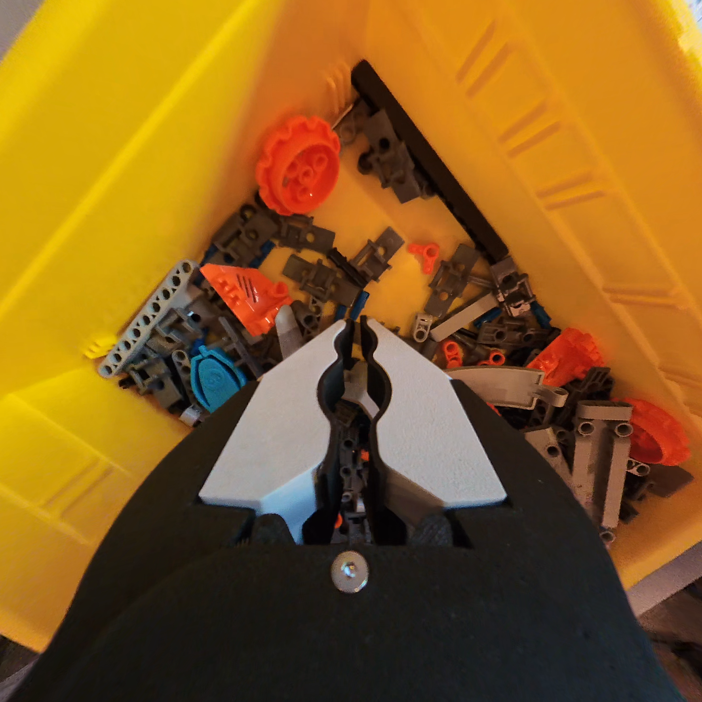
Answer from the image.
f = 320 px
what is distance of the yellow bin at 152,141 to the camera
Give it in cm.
8 cm
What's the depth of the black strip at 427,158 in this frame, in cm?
14 cm
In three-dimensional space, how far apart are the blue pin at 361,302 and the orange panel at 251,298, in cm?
5 cm
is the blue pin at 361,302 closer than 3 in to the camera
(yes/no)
no
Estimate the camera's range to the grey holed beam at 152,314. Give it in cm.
15 cm
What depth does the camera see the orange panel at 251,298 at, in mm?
156 mm
